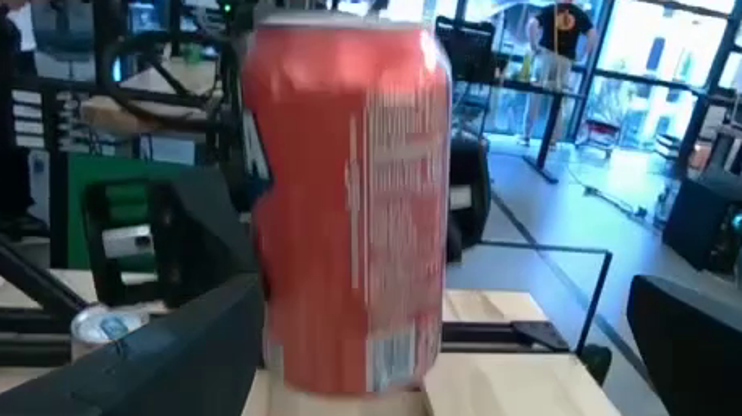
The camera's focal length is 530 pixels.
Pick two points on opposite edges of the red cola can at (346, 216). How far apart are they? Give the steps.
True span: about 10.9 cm
Opposite edges: (346, 16), (346, 394)
Span in pixels = 394 - 16 = 378 px
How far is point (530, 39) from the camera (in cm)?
429.0
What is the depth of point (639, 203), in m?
3.974
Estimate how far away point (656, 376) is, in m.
0.098
